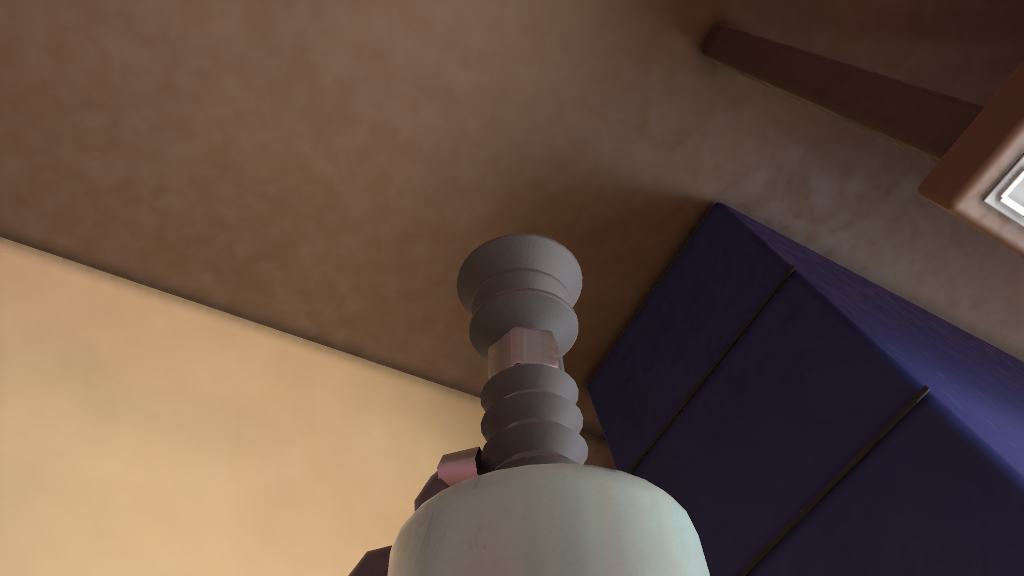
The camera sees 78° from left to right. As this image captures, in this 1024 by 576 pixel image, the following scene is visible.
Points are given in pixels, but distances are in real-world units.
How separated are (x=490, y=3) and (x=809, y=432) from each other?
0.859m

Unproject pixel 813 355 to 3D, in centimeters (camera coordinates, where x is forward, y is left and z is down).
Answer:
(94.5, -45.3, 10.1)

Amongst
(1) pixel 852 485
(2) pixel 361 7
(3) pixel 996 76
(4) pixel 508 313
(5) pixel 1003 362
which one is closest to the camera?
(4) pixel 508 313

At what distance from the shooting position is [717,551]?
0.973 m

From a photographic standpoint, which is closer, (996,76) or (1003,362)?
(996,76)

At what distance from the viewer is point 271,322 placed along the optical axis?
4.396ft

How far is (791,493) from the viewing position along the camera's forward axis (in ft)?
2.924

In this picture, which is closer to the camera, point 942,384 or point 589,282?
point 942,384

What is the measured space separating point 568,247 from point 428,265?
299 millimetres

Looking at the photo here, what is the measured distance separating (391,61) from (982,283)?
147.8 centimetres

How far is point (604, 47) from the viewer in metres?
1.148

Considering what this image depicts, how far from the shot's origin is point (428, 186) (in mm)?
1235

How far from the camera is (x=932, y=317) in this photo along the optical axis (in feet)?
4.834

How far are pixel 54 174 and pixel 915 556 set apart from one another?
144.4 centimetres

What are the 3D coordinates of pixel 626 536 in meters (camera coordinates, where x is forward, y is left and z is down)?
(0.065, -0.012, 0.026)

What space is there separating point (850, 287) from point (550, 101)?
676mm

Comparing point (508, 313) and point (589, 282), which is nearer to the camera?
point (508, 313)

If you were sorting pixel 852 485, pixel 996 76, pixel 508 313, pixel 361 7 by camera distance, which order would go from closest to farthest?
pixel 508 313
pixel 852 485
pixel 361 7
pixel 996 76

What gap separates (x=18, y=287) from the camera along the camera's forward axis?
3.606 feet

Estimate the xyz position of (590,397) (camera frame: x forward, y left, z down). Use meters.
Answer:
(1.487, -0.186, 0.259)

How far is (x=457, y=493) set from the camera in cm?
7.1

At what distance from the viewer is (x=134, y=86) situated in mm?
1081

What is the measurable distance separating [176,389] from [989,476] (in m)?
1.166
